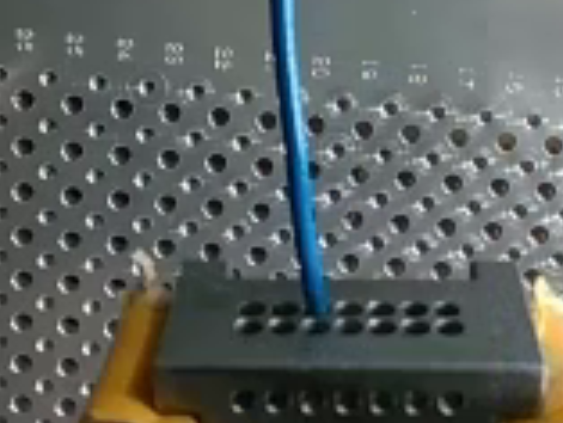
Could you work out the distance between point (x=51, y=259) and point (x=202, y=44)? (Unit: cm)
Close to 11.7 centimeters.
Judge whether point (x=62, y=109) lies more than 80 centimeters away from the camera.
no
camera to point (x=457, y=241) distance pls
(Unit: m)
Its depth is about 0.462 meters.
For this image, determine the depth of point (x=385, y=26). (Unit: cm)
Roughly 43.2 centimeters.
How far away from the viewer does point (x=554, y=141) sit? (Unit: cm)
44.8 centimeters, roughly.
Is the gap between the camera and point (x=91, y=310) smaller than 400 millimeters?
no
